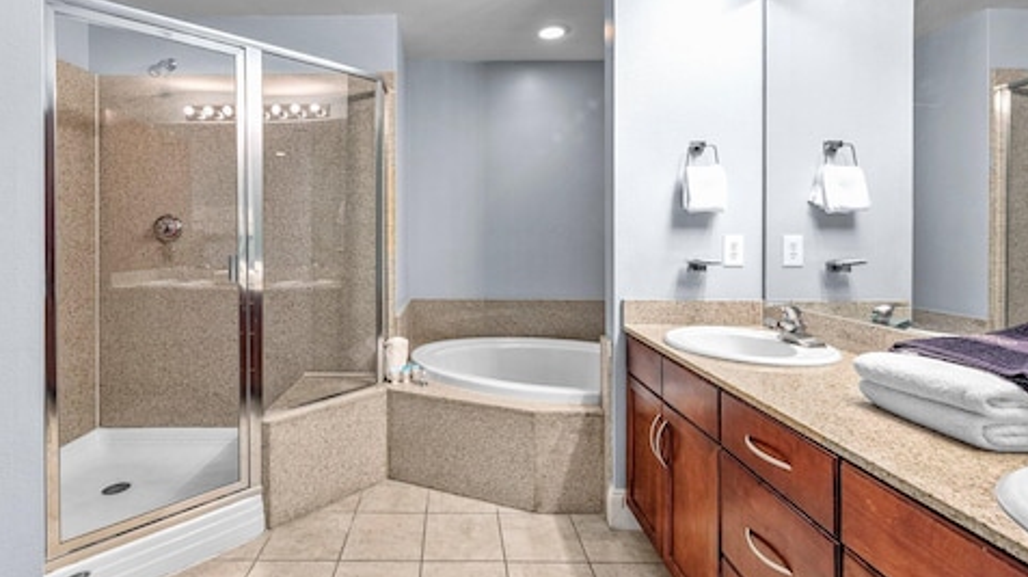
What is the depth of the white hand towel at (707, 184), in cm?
201.6
